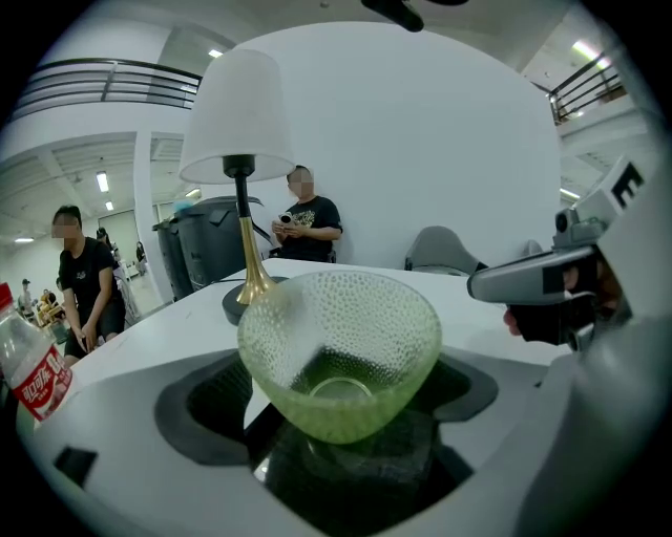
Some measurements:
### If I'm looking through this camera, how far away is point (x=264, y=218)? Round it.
125 centimetres.

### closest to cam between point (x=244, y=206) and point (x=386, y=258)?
Point (x=244, y=206).

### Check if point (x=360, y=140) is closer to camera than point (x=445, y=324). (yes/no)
No.

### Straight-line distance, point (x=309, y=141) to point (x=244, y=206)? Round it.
129 centimetres.

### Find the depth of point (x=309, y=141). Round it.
105 centimetres.

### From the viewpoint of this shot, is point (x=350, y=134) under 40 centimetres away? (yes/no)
No.

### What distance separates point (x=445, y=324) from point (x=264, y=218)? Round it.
141 centimetres.

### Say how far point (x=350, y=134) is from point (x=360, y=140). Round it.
9 centimetres.

